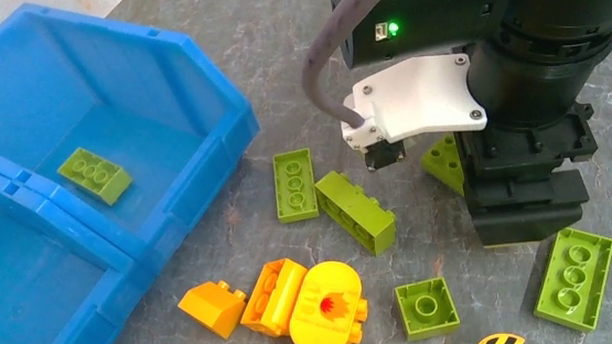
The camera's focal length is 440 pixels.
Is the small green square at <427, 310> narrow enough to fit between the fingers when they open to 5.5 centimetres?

Yes

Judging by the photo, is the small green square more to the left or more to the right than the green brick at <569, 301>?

Left

